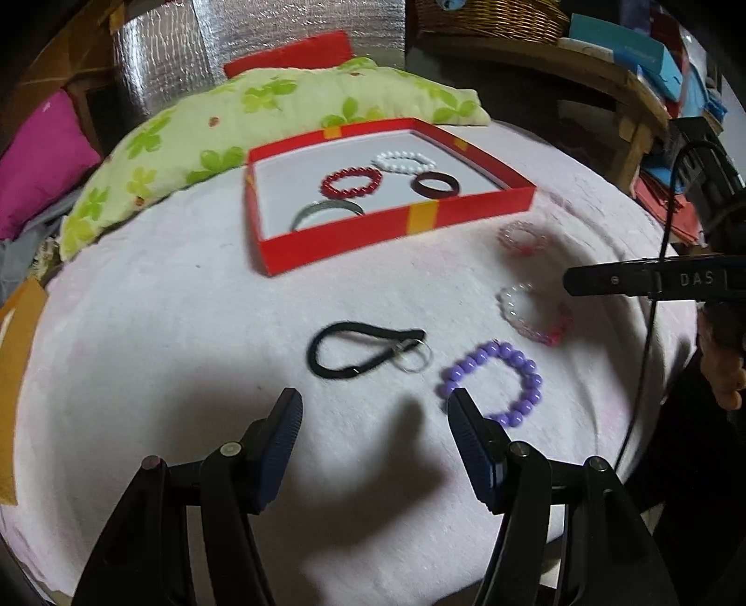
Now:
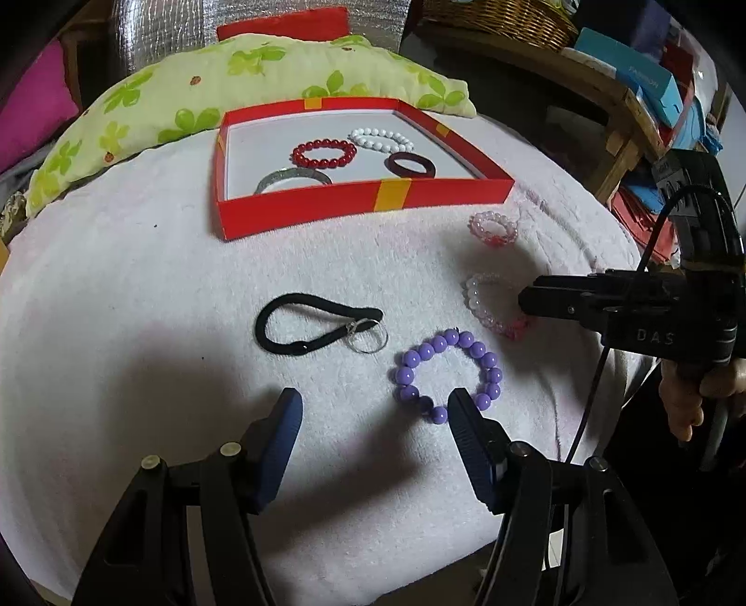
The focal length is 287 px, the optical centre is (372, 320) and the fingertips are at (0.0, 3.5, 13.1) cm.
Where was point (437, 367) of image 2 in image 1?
[480, 378]
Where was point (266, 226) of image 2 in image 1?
[307, 259]
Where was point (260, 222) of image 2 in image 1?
[300, 255]
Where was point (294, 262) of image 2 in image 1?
[338, 292]
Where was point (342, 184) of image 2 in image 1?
[374, 212]
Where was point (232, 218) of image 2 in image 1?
[273, 254]
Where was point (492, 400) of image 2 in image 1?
[534, 405]
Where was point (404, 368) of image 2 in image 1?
[449, 382]
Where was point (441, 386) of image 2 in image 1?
[486, 397]
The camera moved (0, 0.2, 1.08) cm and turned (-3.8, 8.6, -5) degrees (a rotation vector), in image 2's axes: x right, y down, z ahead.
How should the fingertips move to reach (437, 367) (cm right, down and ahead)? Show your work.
Same point in image 1: (480, 378)
Lens distortion: small
Corrected for the turn = (480, 378) rotated by (3.8, -8.6, 5) degrees = (428, 363)
Disparity in x = 428 - 437 = -9 px, too small to triangulate
Depth: about 15.2 cm
Right of the camera = (x - centre x) * depth / focal length = (437 - 372) * 15.2 / 287 = 3.4 cm
Down from the camera = (y - centre y) * depth / focal length = (367 - 320) * 15.2 / 287 = 2.5 cm
From the fingertips = (right, down, depth) - fingertips = (3.4, 2.5, 15.2) - (0.0, 3.5, 13.1) = (3.4, -1.0, 2.1) cm
Would the fingertips close on that exact spot? no
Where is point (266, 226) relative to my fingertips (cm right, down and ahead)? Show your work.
Same point in image 1: (307, 259)
Lens distortion: small
Corrected for the turn = (307, 259) rotated by (3.8, -8.6, 5) degrees = (265, 228)
Disparity in y = 228 - 226 = 2 px, too small to triangulate
Depth: about 18.3 cm
Right of the camera: about -7.4 cm
Down from the camera: about -6.5 cm
From the fingertips = (right, down, depth) - fingertips = (-7.4, -6.5, 18.3) - (0.0, 3.5, 13.1) = (-7.4, -10.0, 5.2) cm
Would the fingertips close on that exact spot? no
